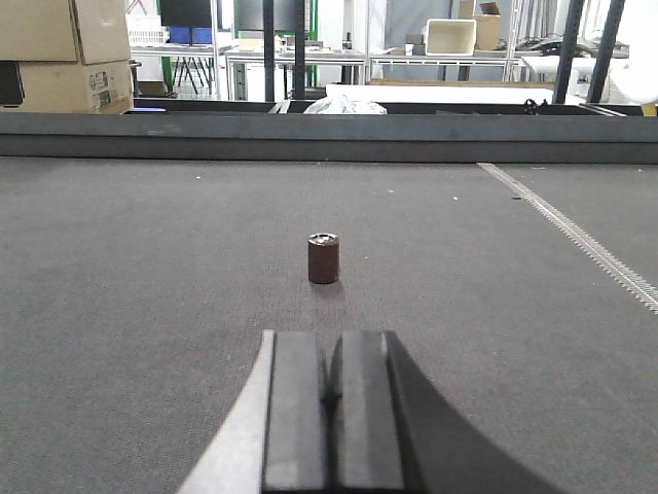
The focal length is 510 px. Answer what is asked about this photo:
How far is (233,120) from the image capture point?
91.7 centimetres

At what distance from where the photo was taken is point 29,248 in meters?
0.546

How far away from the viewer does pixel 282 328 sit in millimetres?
416

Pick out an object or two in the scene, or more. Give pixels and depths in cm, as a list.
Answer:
- zipper-like strip (576, 237): 61.5 cm

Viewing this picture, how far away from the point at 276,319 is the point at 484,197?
43.4 centimetres

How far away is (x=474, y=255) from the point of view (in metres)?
0.557

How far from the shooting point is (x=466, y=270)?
52.2 cm

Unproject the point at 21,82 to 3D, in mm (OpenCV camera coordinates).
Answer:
(-515, -246, 859)

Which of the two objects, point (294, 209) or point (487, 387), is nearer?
point (487, 387)

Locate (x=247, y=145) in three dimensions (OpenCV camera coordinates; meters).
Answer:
(-0.138, -0.143, 0.867)

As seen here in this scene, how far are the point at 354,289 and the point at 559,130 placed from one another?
65.0cm

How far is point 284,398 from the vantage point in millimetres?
91

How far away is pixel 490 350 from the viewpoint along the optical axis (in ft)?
1.305

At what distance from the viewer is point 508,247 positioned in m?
0.580

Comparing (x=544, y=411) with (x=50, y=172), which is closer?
(x=544, y=411)

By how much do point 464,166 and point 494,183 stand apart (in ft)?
0.358

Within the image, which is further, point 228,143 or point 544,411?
point 228,143

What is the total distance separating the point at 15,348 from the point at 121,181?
16.41 inches
